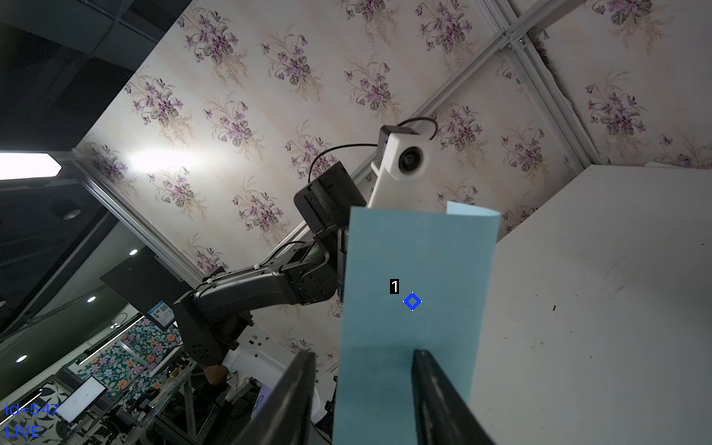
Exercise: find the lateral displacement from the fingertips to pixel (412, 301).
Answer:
Right: 1.8 cm.
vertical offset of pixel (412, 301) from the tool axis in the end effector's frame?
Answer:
Up: 2.7 cm.
